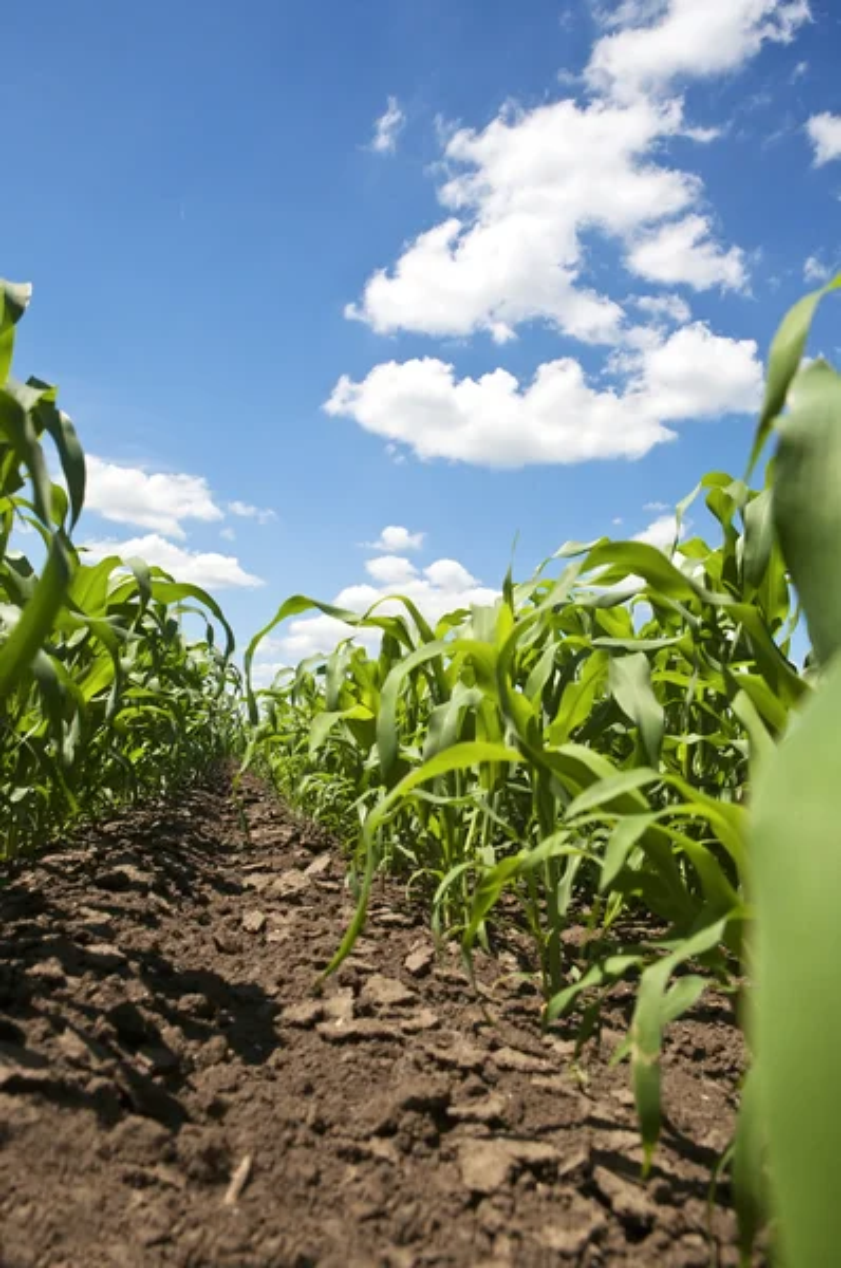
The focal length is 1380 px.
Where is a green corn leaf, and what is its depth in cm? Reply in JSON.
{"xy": [639, 700], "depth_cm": 158.4}
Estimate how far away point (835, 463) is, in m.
1.190
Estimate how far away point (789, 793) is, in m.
0.849
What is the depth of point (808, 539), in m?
1.192
